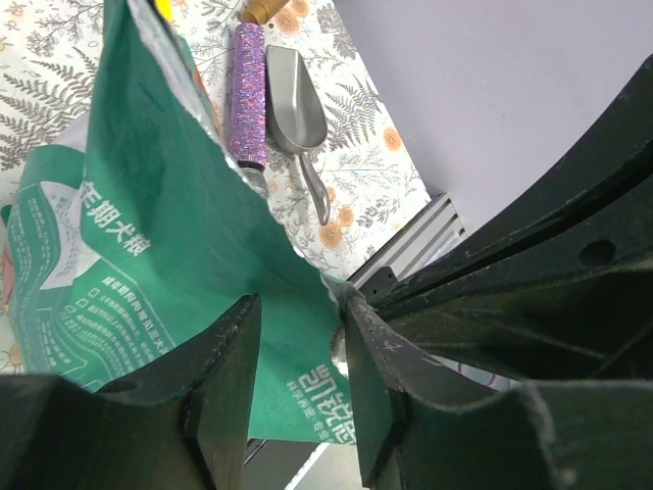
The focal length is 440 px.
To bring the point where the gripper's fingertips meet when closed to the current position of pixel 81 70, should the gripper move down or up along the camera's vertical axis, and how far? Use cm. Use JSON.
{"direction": "up", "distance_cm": 19.5}

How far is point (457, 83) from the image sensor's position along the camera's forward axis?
0.670 meters

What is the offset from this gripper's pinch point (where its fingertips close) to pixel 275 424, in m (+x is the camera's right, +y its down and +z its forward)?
(-0.012, 0.054, 0.030)

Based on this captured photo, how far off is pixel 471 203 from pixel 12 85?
66.4 cm

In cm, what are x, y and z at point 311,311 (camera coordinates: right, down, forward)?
(-0.5, 2.3, 15.4)

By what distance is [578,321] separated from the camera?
5.68 inches

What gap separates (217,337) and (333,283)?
0.051 metres

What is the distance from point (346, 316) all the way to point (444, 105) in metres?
0.633

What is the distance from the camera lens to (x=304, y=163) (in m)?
0.556

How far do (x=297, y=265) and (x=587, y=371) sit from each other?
103mm

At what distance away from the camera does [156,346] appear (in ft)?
0.565

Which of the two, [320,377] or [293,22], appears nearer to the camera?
[320,377]

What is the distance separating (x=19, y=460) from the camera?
31mm

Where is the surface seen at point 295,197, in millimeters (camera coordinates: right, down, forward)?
(-41, -62, 575)

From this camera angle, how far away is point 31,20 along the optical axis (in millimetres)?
406

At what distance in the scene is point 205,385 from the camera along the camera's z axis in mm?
74

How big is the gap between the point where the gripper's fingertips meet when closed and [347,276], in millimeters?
464

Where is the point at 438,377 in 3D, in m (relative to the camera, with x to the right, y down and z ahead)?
(0.020, 0.024, 0.080)

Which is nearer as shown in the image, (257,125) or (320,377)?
(320,377)

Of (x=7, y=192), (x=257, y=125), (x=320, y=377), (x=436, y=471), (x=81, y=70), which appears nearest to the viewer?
(x=436, y=471)

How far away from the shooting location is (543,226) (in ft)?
0.433

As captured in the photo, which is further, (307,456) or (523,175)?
(523,175)

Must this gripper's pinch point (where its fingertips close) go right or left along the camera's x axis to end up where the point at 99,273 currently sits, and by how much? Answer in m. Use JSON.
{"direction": "left", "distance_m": 0.074}

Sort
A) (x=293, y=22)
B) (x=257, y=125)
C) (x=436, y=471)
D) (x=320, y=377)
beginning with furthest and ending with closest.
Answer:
(x=293, y=22)
(x=257, y=125)
(x=320, y=377)
(x=436, y=471)

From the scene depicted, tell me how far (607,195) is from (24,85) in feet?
1.536

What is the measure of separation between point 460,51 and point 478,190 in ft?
0.735

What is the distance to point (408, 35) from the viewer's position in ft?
2.209
